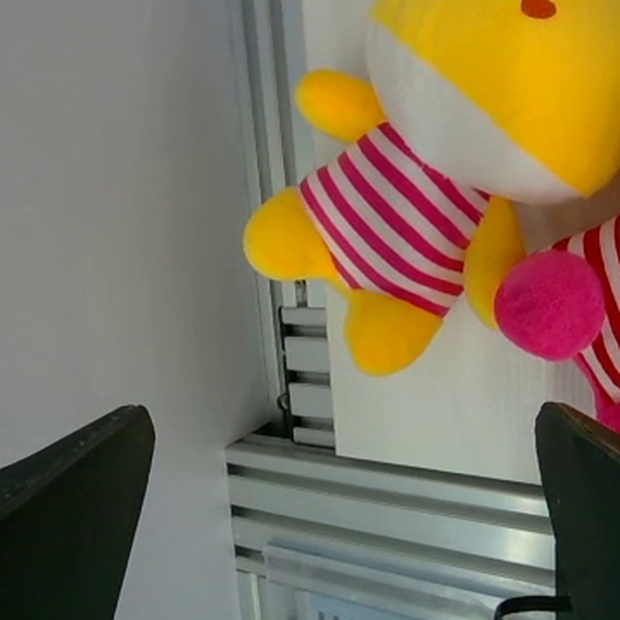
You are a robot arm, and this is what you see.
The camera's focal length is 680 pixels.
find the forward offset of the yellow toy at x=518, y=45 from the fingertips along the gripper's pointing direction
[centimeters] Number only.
13.4
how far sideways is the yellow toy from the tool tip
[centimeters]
right by 5.7
